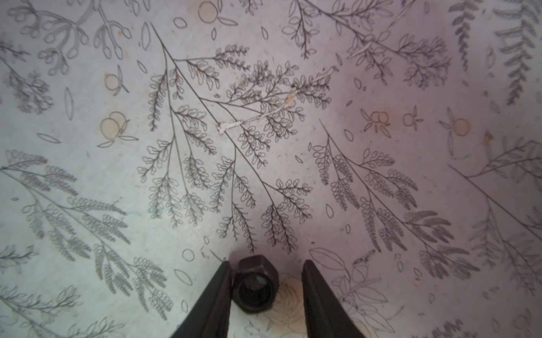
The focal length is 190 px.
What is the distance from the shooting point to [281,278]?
100mm

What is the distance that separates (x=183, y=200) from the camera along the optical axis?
0.313 feet

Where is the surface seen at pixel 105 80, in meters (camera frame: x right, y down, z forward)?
(-0.077, -0.038, 0.091)

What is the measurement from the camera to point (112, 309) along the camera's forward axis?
0.099 meters

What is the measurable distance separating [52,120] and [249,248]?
11.2cm

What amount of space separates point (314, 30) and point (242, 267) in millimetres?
113

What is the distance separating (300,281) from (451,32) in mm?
138

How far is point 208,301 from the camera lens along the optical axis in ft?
0.225

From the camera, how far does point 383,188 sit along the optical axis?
3.84 inches

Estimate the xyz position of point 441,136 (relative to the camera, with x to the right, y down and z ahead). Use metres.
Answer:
(0.088, -0.013, 0.096)

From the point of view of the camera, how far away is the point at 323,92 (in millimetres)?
93

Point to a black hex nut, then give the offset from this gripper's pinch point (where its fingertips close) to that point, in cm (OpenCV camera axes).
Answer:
(254, 282), offset (-0.6, 0.5, 0.2)

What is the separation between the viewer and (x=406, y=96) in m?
0.094

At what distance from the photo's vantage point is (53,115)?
0.091m

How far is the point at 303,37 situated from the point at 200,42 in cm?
4.9
